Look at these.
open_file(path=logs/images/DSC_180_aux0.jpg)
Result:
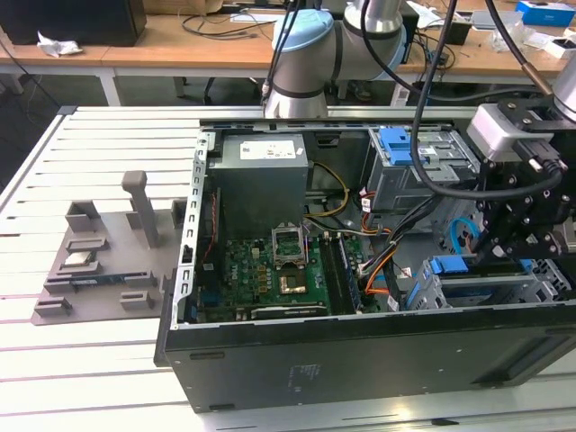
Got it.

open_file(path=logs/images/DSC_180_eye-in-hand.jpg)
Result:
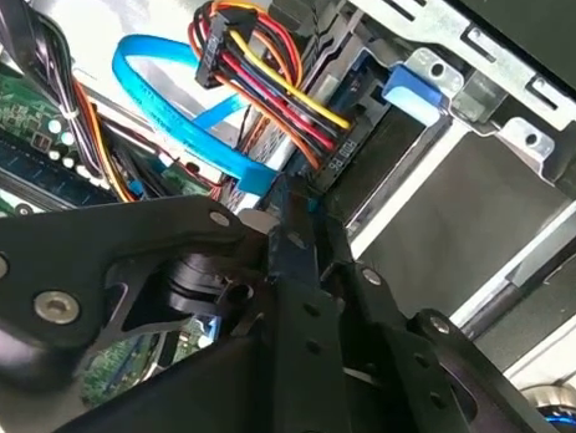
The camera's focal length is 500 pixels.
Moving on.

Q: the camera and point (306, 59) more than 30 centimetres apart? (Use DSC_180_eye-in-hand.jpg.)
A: nope
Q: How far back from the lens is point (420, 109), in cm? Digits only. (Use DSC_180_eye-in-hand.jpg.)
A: 13.9
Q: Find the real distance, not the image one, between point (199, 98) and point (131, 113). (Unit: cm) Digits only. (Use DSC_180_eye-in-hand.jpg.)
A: 4.5
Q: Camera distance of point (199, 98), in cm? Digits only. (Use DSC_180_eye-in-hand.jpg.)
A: 30.1
